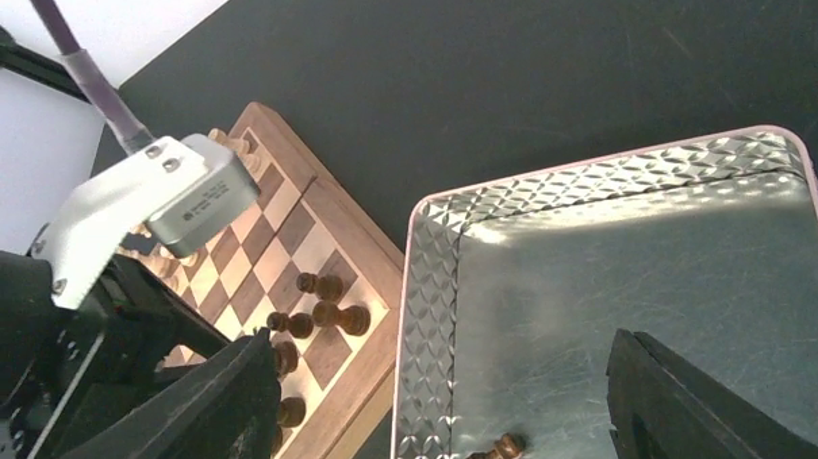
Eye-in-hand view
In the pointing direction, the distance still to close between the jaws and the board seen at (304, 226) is 9 inches.
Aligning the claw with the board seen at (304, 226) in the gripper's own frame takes 4 inches left and 4 inches down.
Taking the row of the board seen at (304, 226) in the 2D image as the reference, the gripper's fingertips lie below it.
